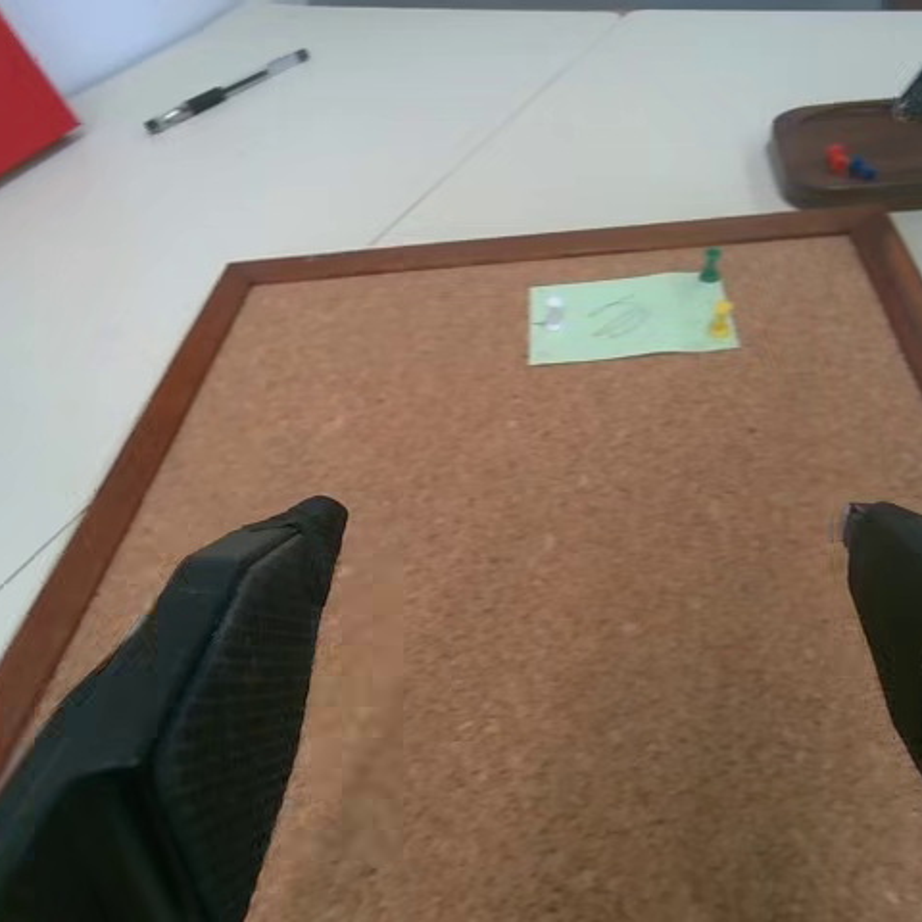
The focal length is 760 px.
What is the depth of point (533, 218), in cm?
36.5
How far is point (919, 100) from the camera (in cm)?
24.3
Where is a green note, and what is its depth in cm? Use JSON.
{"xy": [648, 315], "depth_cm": 28.4}
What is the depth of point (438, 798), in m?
0.172
